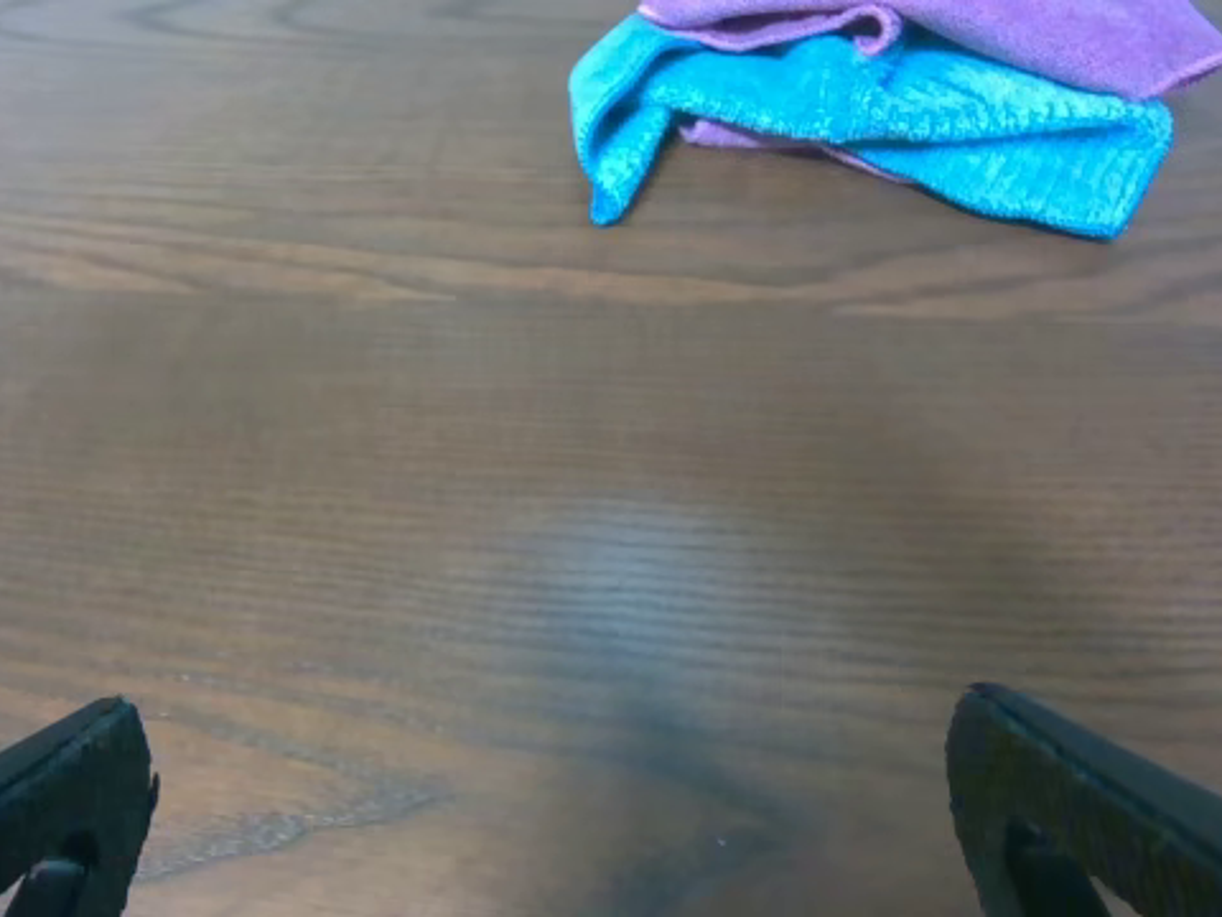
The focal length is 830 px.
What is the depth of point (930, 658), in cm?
21.6
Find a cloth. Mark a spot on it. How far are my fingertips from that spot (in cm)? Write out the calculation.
Where the fingertips would meet: at (528, 758), depth ≈ 9.5 cm
Cloth: at (1037, 151), depth ≈ 31.7 cm
Ahead = object depth - fingertip depth = 31.7 - 9.5 = 22.2 cm
Right of the fingertips ≈ 19.7 cm
Down from the fingertips ≈ -15.2 cm
Straight-line distance = √(ahead² + right² + down²) = √(22.2² + 19.7² + (-15.2)²) = 33.3 cm
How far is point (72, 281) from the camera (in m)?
0.340
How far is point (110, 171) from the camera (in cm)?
39.0
